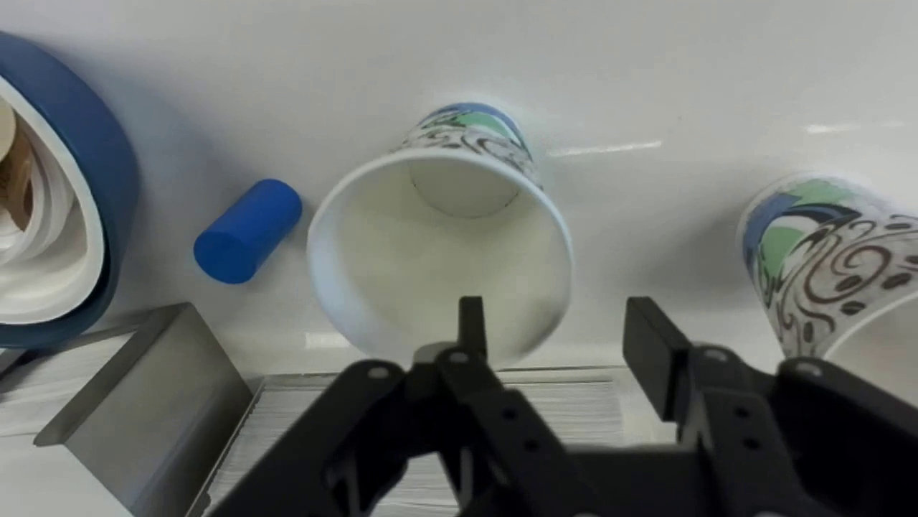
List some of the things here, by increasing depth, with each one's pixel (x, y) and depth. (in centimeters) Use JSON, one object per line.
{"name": "patterned paper cup", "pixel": [832, 263], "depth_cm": 19.1}
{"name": "blue cylinder", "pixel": [233, 248], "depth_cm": 23.5}
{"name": "blue round container", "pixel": [100, 148], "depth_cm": 24.6}
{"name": "metal napkin holder", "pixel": [152, 425], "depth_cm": 30.1}
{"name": "white paper napkin stack", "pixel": [579, 412], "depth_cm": 30.8}
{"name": "white paper napkin stack", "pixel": [33, 393], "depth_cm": 31.6}

